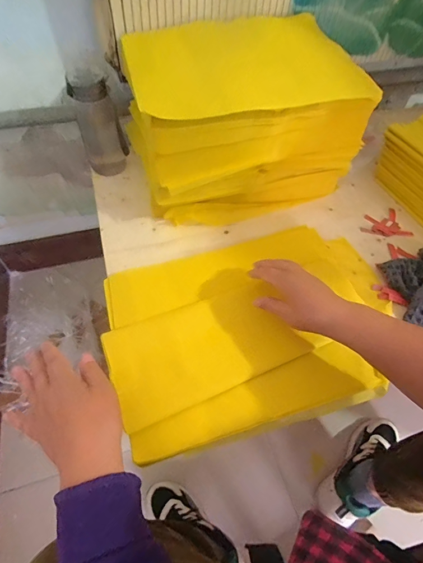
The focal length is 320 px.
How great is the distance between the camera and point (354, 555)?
0.897 feet

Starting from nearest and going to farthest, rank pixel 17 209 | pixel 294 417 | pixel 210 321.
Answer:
pixel 294 417 < pixel 210 321 < pixel 17 209

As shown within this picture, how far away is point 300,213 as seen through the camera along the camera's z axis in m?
0.613

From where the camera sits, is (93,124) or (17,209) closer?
(93,124)

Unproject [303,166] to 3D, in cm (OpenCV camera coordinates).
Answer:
(16.1, -20.3, 56.2)

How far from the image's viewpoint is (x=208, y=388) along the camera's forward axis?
15.66 inches

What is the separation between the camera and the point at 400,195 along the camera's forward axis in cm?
63.2

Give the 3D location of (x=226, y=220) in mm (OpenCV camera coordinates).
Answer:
(28, -115, 610)

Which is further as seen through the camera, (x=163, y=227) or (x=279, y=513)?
(x=279, y=513)

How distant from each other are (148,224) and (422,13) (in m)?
0.775

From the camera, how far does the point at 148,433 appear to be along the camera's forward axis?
36.8cm

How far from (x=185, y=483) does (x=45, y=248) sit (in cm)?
76.2

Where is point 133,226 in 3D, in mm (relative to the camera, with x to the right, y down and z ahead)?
(-143, -101, 583)

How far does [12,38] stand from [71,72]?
197 mm

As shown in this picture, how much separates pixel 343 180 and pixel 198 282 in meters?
0.400

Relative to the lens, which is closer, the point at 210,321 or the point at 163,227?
the point at 210,321

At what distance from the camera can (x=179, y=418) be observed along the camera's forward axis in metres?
0.381

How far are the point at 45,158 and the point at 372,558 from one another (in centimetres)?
91.1

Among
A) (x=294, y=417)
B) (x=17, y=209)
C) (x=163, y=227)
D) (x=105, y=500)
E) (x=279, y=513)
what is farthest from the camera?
(x=17, y=209)

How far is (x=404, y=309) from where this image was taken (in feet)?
1.584

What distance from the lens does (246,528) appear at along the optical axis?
0.664 metres

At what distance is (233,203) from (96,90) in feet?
1.003

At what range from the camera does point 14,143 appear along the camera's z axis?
0.733 m
